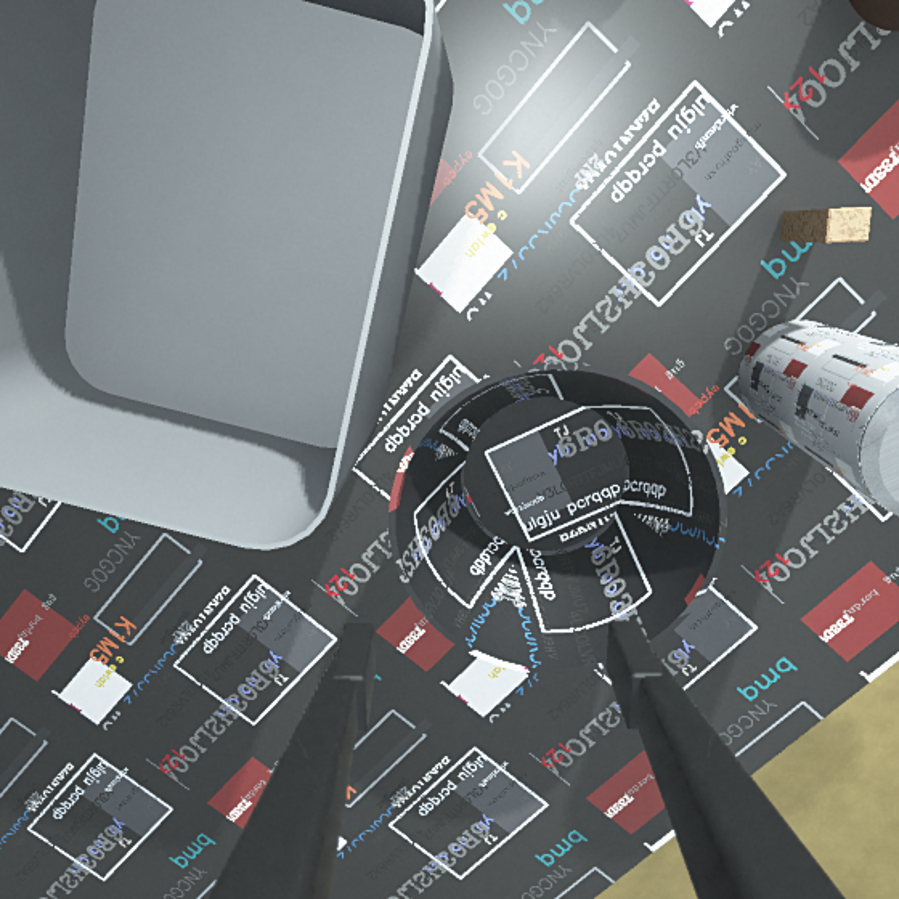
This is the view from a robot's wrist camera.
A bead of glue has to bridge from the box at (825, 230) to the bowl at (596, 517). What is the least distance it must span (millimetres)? 90
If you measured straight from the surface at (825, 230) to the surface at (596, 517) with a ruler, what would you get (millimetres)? 171
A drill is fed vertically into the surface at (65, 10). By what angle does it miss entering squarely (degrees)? 90
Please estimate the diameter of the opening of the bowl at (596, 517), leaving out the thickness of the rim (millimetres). 138
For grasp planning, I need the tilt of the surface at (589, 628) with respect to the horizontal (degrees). 70
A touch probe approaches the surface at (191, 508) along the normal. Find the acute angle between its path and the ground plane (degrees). 0
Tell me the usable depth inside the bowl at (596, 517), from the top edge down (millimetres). 69
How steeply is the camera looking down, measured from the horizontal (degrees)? 73
